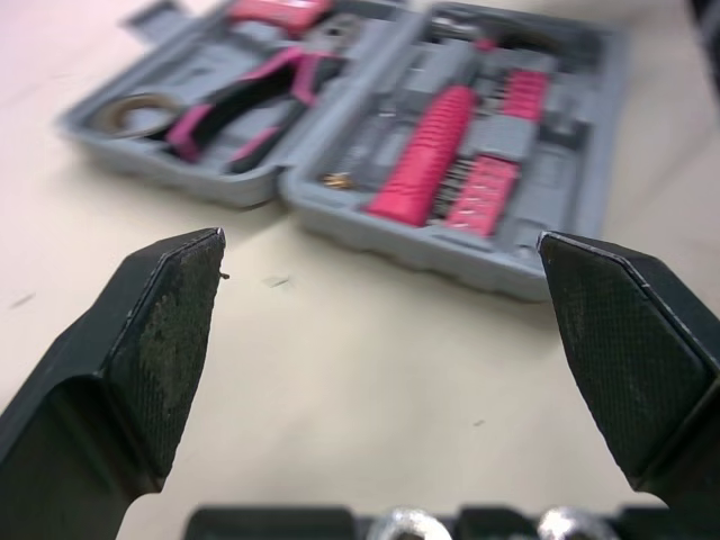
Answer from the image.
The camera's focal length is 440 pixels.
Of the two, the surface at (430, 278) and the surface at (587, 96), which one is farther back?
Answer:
the surface at (587, 96)
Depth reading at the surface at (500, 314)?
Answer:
approximately 15.6 cm
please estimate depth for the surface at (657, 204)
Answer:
approximately 19.2 cm
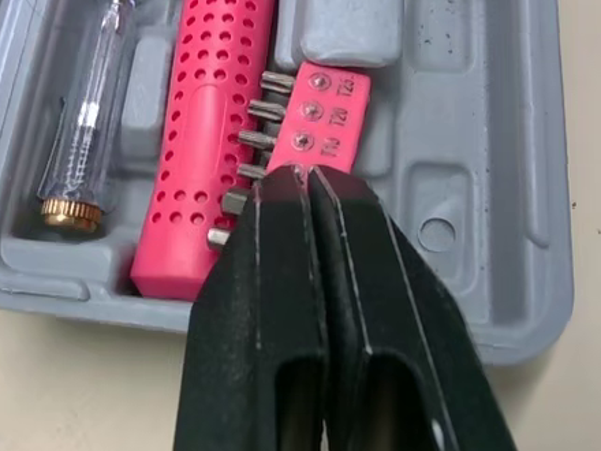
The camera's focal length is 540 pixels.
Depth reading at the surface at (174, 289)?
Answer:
approximately 10.4 cm
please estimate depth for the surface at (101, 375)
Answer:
approximately 11.6 cm
